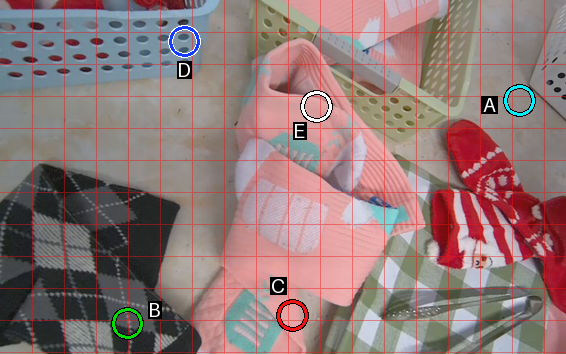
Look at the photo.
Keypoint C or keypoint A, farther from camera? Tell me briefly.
Comparing keypoint C with keypoint A, the object at greater depth is keypoint A.
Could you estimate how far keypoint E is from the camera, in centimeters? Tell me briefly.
In this image, the depth of keypoint E is roughly 23.4 cm.
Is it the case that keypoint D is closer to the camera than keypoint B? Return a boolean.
False
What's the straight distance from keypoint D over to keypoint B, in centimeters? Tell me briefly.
Keypoint B lies at a distance from keypoint D of about 19.8 cm.
